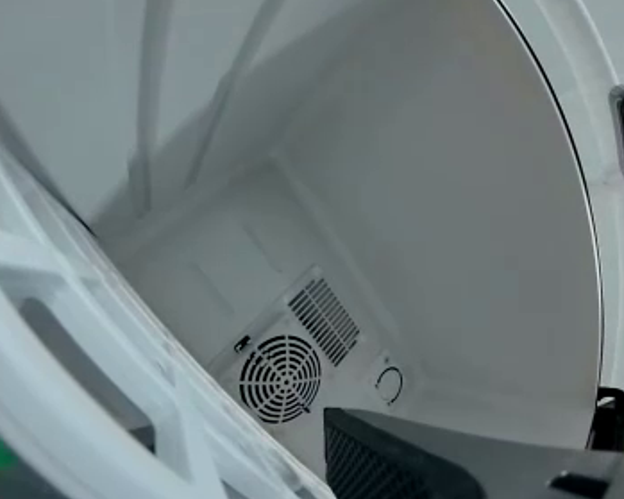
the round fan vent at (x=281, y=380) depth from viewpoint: 0.213 metres
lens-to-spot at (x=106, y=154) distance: 0.073 metres
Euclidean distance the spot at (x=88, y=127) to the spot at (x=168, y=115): 0.032 metres
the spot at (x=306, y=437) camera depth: 0.227 metres
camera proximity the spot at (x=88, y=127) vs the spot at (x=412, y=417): The spot at (x=88, y=127)
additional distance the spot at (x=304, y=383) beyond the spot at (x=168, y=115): 0.143 metres
